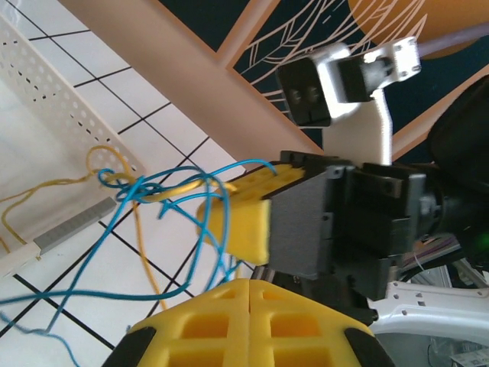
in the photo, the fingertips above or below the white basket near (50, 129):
below
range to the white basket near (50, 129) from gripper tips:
41.3 cm
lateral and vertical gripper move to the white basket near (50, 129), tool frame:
26.0 cm left, 3.8 cm down
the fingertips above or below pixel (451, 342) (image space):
above
